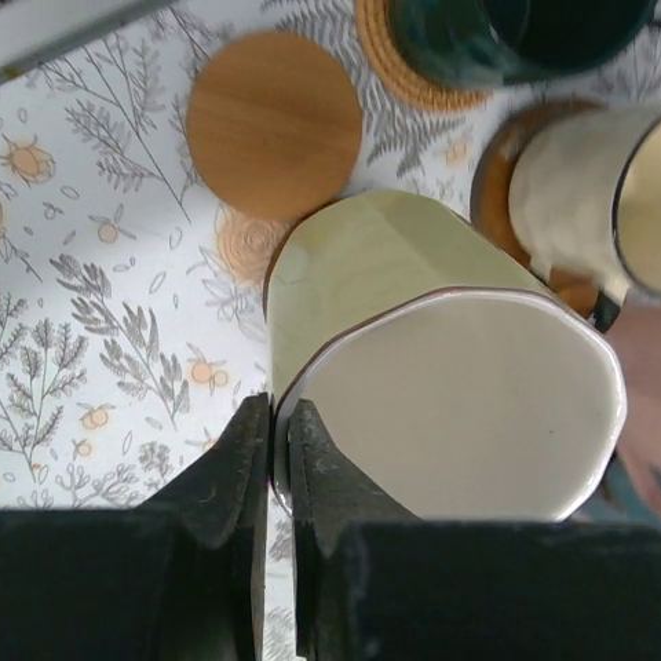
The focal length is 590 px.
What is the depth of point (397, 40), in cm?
29.7
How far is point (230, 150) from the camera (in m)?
0.294
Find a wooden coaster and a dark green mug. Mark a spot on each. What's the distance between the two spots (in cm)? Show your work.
Wooden coaster: pixel (274, 113), depth ≈ 29.4 cm
Dark green mug: pixel (477, 44), depth ≈ 23.6 cm
Gap across the image ≈ 8.3 cm
Depth gap = 29.4 − 23.6 = 5.8 cm
Total distance = √(gap across the image² + depth gap²) = √(8.3² + 5.8²) = 10.1 cm
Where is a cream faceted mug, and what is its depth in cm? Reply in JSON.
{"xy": [457, 378], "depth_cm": 17.9}
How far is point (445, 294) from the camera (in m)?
0.125
